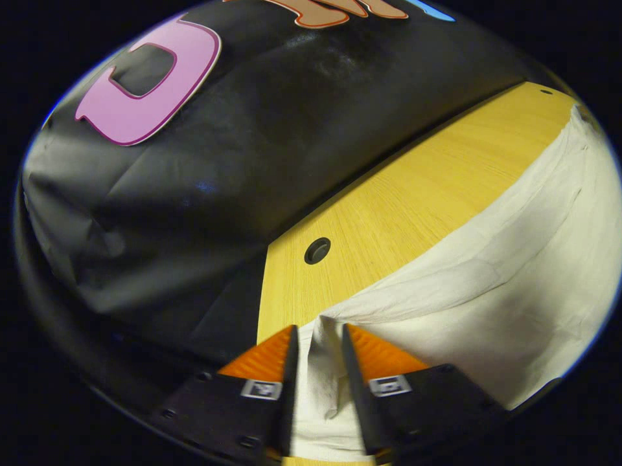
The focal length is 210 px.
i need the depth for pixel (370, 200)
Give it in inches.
12.7 in.
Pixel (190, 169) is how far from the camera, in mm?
286 mm.
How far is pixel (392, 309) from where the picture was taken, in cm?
14.9 cm.
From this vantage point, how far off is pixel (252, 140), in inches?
11.5 in.
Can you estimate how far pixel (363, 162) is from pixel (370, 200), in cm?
10.3 cm.
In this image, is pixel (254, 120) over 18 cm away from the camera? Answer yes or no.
Yes.
